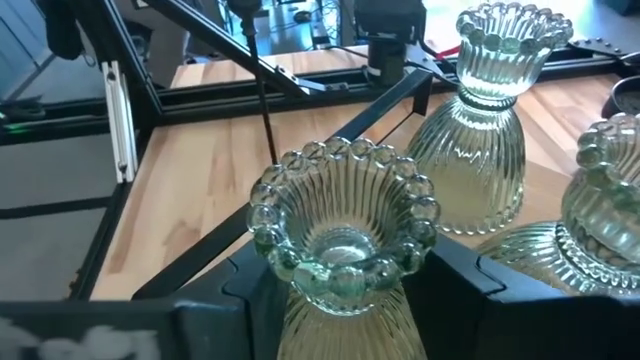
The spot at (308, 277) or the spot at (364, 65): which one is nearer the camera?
the spot at (308, 277)
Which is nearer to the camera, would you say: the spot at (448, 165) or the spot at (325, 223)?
the spot at (325, 223)
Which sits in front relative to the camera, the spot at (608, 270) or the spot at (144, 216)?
the spot at (608, 270)
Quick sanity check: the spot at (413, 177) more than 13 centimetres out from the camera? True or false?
false
